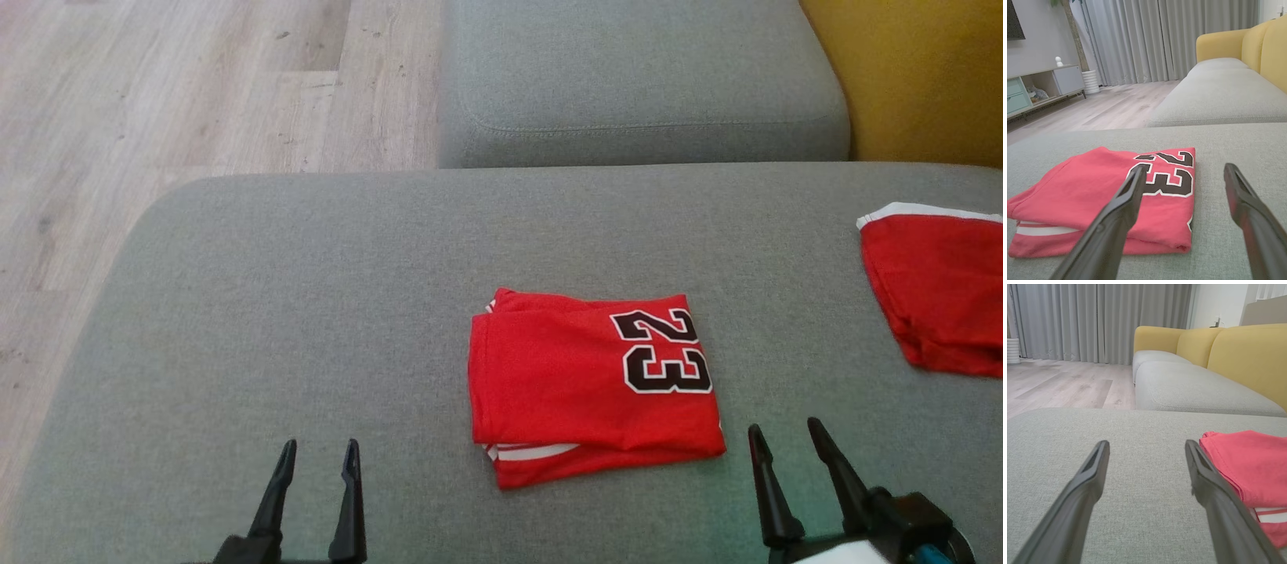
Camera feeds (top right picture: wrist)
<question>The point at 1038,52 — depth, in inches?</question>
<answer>113.1 inches</answer>
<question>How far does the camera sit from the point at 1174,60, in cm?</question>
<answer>361.3 centimetres</answer>
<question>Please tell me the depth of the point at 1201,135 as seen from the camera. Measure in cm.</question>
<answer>38.4 centimetres</answer>
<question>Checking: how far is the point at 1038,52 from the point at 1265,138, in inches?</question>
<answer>127.3 inches</answer>
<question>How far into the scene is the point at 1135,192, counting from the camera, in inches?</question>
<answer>3.5 inches</answer>
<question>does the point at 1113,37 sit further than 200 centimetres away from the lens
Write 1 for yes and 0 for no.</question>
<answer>1</answer>
